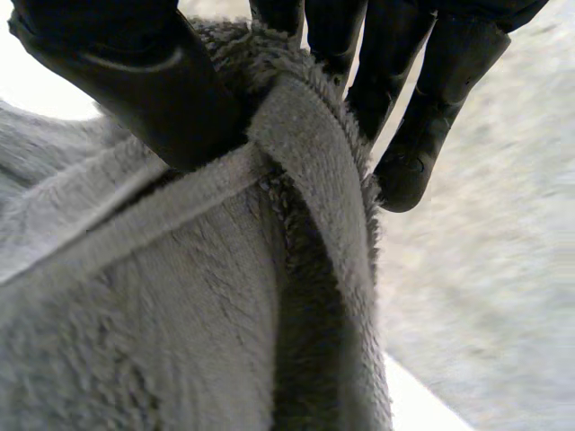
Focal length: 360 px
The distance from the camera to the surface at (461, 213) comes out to 582 mm.
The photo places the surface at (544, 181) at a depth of 537 mm.
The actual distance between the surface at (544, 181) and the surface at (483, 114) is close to 139 mm.
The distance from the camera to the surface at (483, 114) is 571 mm.
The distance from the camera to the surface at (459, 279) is 581 mm.
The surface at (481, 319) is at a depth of 568 mm.
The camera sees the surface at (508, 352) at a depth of 553 mm.
